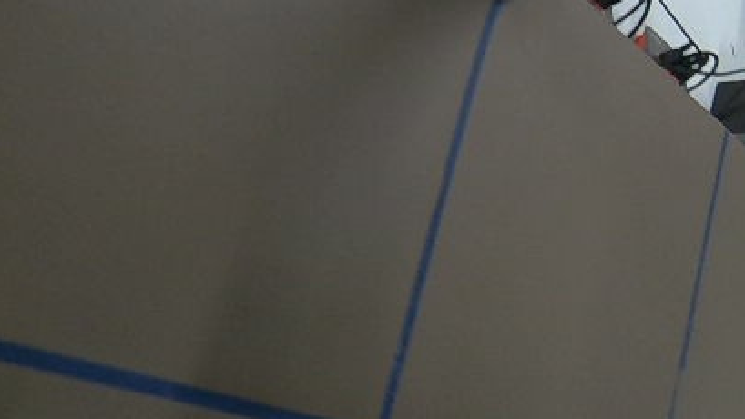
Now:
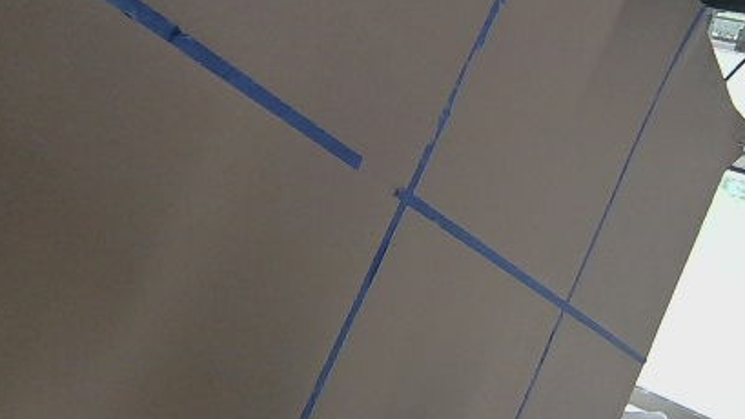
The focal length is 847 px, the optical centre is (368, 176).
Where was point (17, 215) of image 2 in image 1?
out of view
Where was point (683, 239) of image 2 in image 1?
out of view
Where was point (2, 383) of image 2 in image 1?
out of view
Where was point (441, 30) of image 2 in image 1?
[653, 371]
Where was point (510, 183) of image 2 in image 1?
out of view
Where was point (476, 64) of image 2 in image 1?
[683, 382]
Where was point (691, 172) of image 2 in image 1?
out of view
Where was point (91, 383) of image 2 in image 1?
out of view
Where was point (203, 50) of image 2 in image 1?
out of view
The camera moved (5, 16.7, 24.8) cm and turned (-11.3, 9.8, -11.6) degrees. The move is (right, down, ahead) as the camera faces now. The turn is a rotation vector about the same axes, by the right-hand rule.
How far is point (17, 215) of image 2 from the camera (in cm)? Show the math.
In image 1: out of view, so can't triangulate
Depth by eye ≈ 39.8 cm
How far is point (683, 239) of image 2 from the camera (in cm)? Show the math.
In image 1: out of view, so can't triangulate
Depth by eye ≈ 128.4 cm
